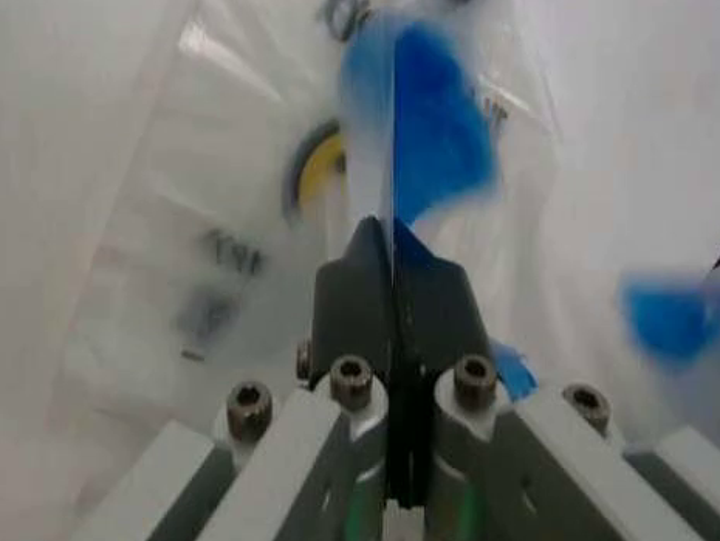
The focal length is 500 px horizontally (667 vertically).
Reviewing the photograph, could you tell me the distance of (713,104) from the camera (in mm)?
537

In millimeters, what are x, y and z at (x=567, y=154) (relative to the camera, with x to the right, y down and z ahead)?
(198, -83, 488)

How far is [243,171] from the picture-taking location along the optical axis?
336 mm

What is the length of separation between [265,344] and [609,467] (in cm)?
34.9

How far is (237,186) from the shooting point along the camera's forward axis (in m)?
0.34

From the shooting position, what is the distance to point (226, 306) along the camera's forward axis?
14.62 inches

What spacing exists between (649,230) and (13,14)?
2.010ft

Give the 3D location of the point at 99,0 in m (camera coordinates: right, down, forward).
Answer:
(-0.162, -0.125, 0.300)

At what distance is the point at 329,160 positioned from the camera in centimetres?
36.2

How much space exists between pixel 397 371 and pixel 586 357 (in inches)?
23.40

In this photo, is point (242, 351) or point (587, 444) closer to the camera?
point (587, 444)

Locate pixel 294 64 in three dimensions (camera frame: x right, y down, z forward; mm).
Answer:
(-43, -101, 324)

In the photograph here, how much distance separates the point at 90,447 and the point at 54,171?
188 mm

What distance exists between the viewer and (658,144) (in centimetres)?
53.1

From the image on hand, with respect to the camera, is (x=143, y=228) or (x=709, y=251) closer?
(x=143, y=228)

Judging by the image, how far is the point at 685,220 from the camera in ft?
1.96

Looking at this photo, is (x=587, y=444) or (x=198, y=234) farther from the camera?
(x=198, y=234)

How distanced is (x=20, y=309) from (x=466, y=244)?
0.35 meters

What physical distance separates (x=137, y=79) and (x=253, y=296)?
0.458 ft

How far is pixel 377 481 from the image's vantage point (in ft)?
0.30

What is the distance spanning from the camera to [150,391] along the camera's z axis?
0.37m

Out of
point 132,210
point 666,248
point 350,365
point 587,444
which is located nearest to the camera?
point 587,444

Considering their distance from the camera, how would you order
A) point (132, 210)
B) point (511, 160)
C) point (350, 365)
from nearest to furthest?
point (350, 365) < point (132, 210) < point (511, 160)
